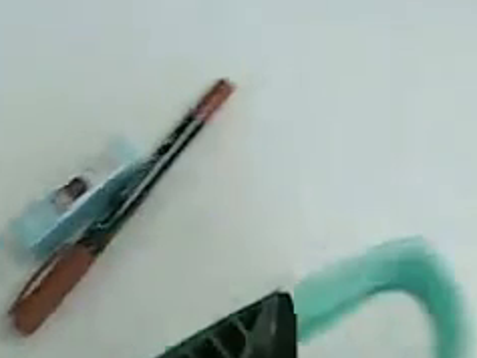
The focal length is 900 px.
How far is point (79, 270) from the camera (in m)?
0.382
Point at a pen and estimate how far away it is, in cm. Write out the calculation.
Pixel: (69, 264)
Edge pixels: (14, 328), (217, 81)
Apparent size = √((217 - 14)² + (328 - 81)²) = 320 px
Physical size ≈ 14.1 cm
Depth = focal length · physical size / apparent size = 900 · 14.1 / 320 = 39.7 cm
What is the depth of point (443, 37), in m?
0.451
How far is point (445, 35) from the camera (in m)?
0.452
